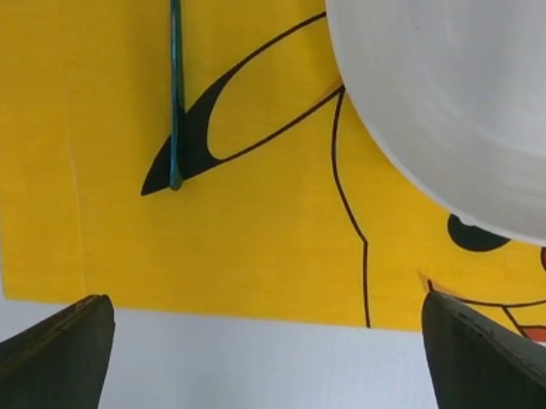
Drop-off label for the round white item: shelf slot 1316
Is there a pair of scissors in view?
No, there are no scissors in view.
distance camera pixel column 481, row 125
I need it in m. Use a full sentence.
The distance from the camera to pixel column 481, row 125 is 0.217 meters.
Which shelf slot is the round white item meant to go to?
The round white item should go to shelf slot 1316.
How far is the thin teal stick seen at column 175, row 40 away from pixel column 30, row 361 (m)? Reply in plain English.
Straight-line distance, the thin teal stick seen at column 175, row 40 to pixel column 30, row 361: 0.161 meters.
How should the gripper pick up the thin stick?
Close the jaws gently across its narrow width, keeping them just above the sheet so they don't snag it.
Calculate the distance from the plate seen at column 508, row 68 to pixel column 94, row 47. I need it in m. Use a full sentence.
The real-world distance between the plate seen at column 508, row 68 and pixel column 94, row 47 is approximately 0.166 meters.
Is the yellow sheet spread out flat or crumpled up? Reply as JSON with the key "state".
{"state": "spread out flat"}
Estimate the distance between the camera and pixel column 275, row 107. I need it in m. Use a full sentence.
Relative to the camera, pixel column 275, row 107 sits at a depth of 0.231 meters.
